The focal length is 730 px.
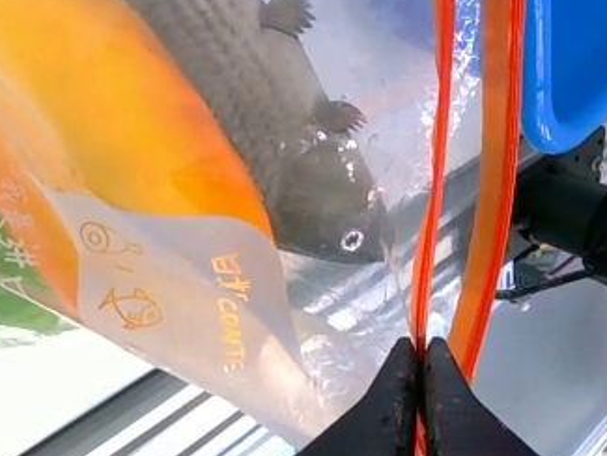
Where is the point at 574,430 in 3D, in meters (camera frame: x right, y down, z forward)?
(0.344, 0.258, 0.889)

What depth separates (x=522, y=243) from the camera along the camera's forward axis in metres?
0.585

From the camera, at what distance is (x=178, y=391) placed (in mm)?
409

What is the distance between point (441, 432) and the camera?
93 mm

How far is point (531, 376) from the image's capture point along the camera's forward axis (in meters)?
0.731

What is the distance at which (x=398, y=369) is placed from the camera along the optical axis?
4.84 inches

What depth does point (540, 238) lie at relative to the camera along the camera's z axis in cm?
57.5

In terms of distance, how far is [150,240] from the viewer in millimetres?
140

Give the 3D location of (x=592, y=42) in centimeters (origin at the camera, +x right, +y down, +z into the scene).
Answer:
(16.4, -10.7, 40.1)

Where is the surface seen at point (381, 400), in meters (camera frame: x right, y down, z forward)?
(0.011, 0.025, 0.107)

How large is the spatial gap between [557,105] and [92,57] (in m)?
0.282

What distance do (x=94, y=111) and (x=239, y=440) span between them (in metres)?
0.351

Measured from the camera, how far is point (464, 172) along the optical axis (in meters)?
0.508

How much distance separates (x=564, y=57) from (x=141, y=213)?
32.0 centimetres

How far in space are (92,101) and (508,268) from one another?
508 mm

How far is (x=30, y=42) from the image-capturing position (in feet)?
0.443
